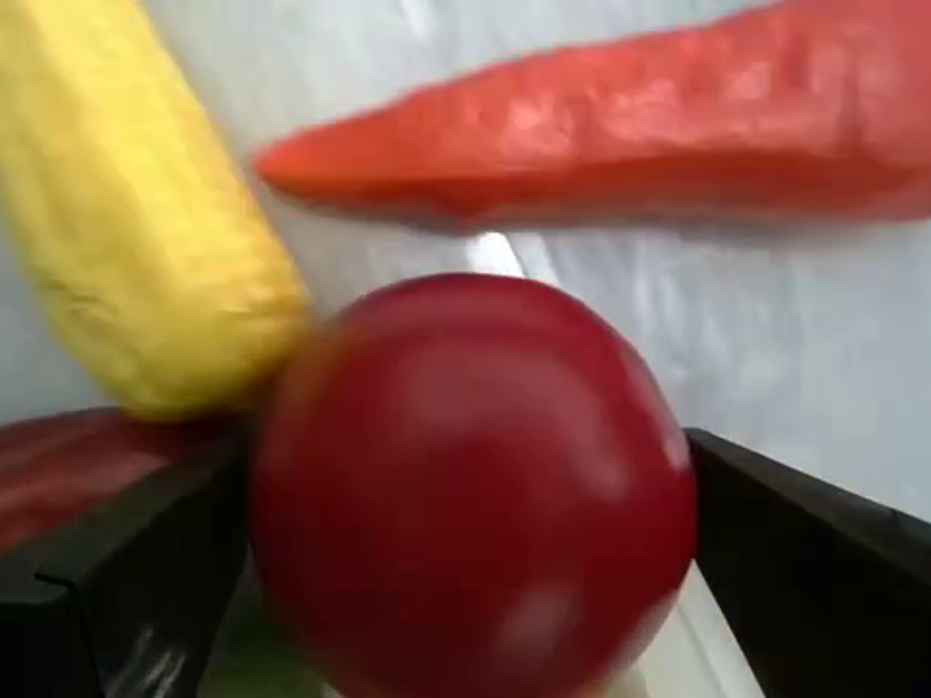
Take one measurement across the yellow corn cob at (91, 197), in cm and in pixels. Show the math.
Actual size ~ 4.0 cm
Edges: (12, 238), (218, 134)
Size in pixels = sqrt((218 - 12)**2 + (238 - 134)**2) = 231 px
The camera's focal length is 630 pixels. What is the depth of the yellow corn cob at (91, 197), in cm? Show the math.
Depth = focal length * actual size / size in pixels = 630 * 4.0 / 231 = 10.9 cm
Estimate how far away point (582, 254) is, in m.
0.143
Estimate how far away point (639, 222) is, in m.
0.142
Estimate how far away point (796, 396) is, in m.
0.143
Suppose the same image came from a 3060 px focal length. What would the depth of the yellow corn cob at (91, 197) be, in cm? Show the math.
Depth = focal length * actual size / size in pixels = 3060 * 4.0 / 231 = 53.0 cm
